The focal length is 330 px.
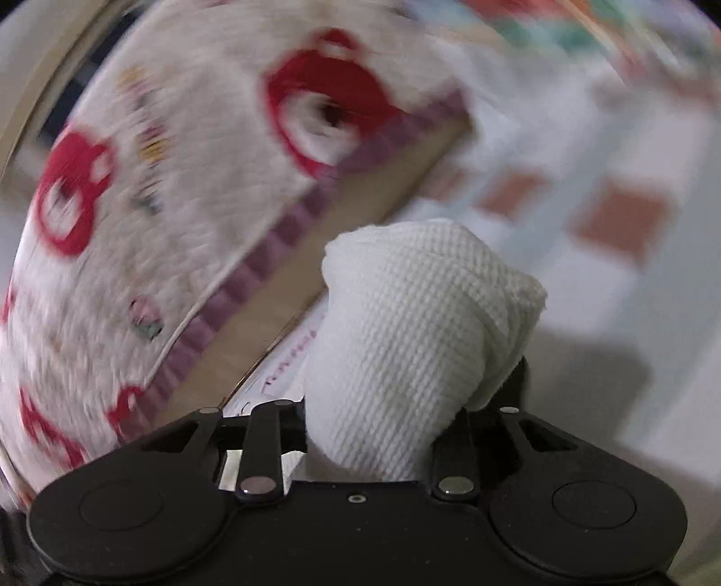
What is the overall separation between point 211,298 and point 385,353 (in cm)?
46.9

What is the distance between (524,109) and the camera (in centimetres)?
34.6

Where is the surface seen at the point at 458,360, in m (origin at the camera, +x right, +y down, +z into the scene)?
(0.025, 0.011, 0.078)

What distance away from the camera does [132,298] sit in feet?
1.510

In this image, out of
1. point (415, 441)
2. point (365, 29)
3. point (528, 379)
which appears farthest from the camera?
point (365, 29)

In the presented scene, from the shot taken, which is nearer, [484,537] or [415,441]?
[484,537]

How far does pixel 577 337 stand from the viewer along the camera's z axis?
0.512 ft

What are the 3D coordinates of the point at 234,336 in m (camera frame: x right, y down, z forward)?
(-0.199, 0.036, 0.526)

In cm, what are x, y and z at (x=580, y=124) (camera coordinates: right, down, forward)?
(23.3, -19.7, 25.0)

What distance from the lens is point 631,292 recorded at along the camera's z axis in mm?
140

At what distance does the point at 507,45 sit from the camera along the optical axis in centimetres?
30.9

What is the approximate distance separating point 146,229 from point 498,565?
1.784ft

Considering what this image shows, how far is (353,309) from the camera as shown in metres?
0.086

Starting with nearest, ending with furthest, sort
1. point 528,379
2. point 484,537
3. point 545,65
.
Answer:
point 484,537, point 528,379, point 545,65

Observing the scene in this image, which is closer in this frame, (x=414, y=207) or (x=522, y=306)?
(x=522, y=306)

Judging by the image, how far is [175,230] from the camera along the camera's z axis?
43.8 cm

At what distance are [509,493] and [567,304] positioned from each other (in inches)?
6.33

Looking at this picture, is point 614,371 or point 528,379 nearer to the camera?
point 614,371

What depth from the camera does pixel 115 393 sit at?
51.0 centimetres

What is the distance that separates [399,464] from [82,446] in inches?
32.70

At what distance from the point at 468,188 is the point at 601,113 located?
187mm

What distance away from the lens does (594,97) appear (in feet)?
0.823

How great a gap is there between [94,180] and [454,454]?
59.3 centimetres
